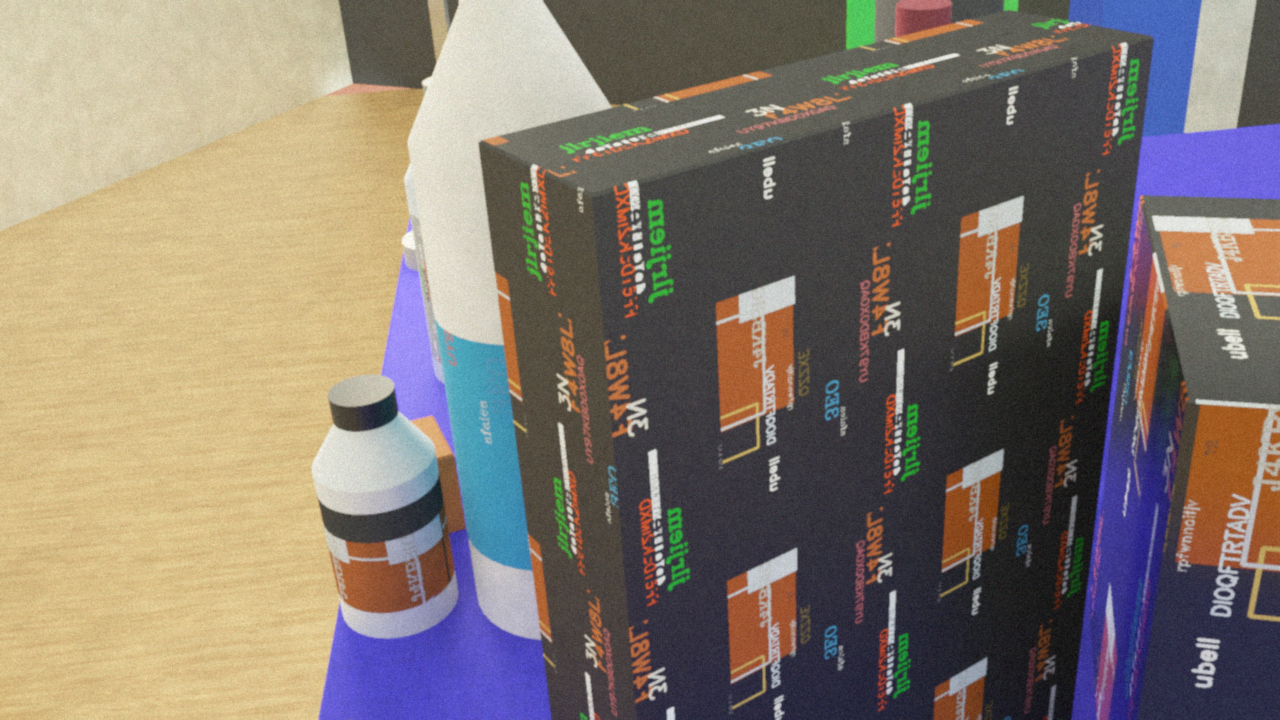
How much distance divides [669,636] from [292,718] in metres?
1.702

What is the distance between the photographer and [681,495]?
1.093 feet

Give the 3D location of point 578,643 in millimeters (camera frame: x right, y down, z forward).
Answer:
(-18, 84, 375)

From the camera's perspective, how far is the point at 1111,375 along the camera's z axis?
1.401ft

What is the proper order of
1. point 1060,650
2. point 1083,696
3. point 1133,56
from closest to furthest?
point 1133,56, point 1060,650, point 1083,696

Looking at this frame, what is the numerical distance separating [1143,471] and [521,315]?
230 mm

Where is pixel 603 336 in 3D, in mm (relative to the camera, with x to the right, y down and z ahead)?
(-9, -6, 300)

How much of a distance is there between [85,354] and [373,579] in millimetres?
2792

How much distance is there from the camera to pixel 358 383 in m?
0.578

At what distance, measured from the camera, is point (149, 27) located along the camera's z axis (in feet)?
14.145

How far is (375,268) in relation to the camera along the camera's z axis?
136.19 inches

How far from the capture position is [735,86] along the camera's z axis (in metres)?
0.355

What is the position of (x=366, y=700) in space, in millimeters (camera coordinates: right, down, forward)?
(-122, 152, 564)

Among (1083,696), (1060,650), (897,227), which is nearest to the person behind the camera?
(897,227)

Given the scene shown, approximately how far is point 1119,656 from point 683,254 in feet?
0.871

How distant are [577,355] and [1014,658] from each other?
9.23 inches

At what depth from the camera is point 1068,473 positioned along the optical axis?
1.423ft

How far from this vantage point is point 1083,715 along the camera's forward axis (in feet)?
1.730

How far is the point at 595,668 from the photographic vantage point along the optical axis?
0.369 metres

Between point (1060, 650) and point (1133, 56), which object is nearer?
point (1133, 56)

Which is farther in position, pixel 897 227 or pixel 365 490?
pixel 365 490

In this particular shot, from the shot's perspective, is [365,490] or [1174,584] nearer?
[1174,584]

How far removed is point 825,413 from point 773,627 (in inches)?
2.70
